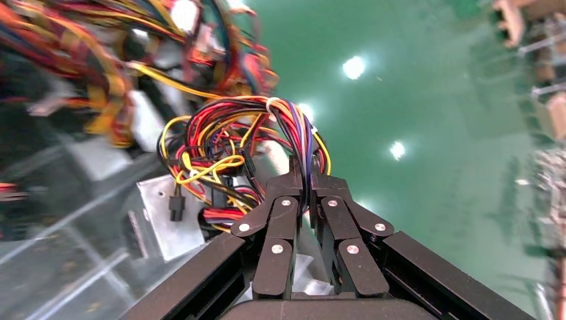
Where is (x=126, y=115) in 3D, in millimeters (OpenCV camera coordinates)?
(-136, -41, 248)

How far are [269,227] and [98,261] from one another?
38.3 cm

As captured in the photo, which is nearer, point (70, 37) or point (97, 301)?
point (70, 37)

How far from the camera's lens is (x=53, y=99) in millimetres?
220

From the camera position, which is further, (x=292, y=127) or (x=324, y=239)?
(x=292, y=127)

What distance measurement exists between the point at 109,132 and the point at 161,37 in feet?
0.410

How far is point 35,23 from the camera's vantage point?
0.208m

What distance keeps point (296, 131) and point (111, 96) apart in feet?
0.534

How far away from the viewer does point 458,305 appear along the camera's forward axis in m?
0.075

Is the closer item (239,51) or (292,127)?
(292,127)

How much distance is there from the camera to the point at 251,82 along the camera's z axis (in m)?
0.305

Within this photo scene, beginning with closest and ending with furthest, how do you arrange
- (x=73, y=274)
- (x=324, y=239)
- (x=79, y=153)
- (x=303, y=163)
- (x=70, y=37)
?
(x=324, y=239)
(x=303, y=163)
(x=70, y=37)
(x=79, y=153)
(x=73, y=274)

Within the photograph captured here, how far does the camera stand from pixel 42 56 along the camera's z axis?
235mm

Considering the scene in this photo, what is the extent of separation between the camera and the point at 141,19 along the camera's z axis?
0.927ft

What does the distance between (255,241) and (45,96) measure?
25.0 cm

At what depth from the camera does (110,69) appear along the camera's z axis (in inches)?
8.71

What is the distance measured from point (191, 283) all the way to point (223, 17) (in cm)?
26.0

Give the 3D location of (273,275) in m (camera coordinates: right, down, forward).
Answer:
(-0.003, 0.031, 0.079)

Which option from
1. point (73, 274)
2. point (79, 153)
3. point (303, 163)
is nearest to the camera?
point (303, 163)

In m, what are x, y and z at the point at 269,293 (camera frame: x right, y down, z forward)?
(-0.004, 0.033, 0.074)

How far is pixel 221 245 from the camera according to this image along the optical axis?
0.306 ft

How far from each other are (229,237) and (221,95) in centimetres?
24.5

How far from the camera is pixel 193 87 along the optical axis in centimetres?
30.5
